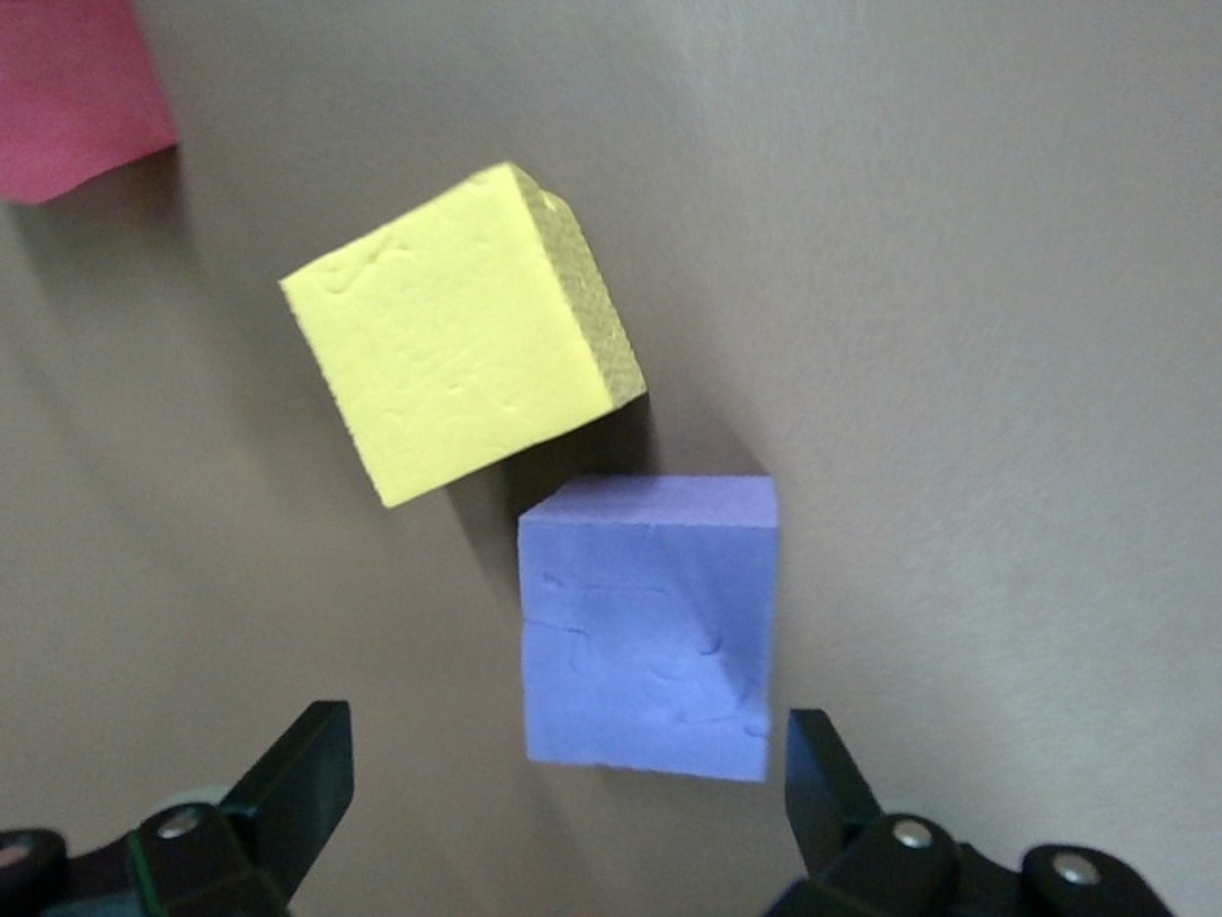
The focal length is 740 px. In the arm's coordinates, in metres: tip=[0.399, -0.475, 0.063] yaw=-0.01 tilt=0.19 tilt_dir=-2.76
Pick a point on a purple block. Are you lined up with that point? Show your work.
Purple block: pixel (646, 572)
Spot straight below the gripper: (581, 722)
Error right in the image: about 0.016 m
Error up in the image: about 0.037 m
Image right, in the arm's axes = (cos(yaw), sin(yaw)) = (cos(-0.01), sin(-0.01)) = (1.000, -0.010)
Image up, in the arm's axes = (-sin(yaw), cos(yaw)) = (0.010, 1.000)
Move = error right * image right + error up * image up = 0.016 * (1.000, -0.010) + 0.037 * (0.010, 1.000) = (0.016, 0.037) m
Target = tip + move = (0.399, -0.475) + (0.016, 0.037) = (0.415, -0.438) m
Length of the move = sqrt(0.016^2 + 0.037^2) = 0.040 m
Lined up (within 0.02 m)? 0.040 >= 0.02, so no
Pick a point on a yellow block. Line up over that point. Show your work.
Yellow block: pixel (464, 333)
Spot straight below the gripper: (581, 722)
Error right in the image: about -0.022 m
Error up in the image: about 0.091 m
Image right, in the arm's axes = (cos(yaw), sin(yaw)) = (cos(-0.01), sin(-0.01)) = (1.000, -0.010)
Image up, in the arm's axes = (-sin(yaw), cos(yaw)) = (0.010, 1.000)
Move = error right * image right + error up * image up = -0.022 * (1.000, -0.010) + 0.091 * (0.010, 1.000) = (-0.021, 0.091) m
Target = tip + move = (0.399, -0.475) + (-0.021, 0.091) = (0.378, -0.384) m
Length of the move = sqrt((-0.021)^2 + 0.091^2) = 0.093 m
Lined up to begin with (within 0.02 m)? 0.093 >= 0.02, so no
